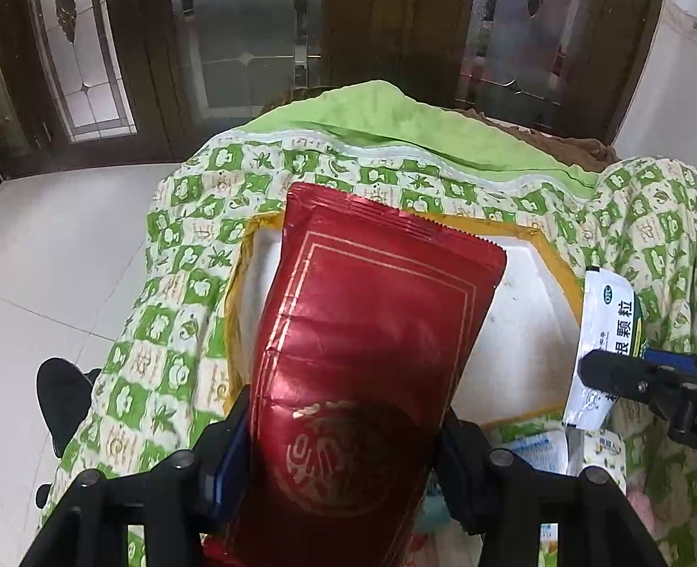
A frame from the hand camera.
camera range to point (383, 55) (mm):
840
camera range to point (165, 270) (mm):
316
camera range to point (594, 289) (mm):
145
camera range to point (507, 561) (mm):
40
